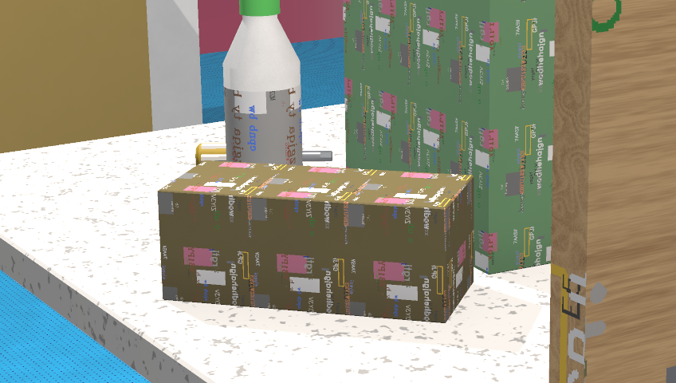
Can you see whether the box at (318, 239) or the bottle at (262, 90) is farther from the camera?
bottle
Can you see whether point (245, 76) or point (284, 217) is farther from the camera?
point (245, 76)
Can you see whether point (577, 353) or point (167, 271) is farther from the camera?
point (167, 271)
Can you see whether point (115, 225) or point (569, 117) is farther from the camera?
point (115, 225)
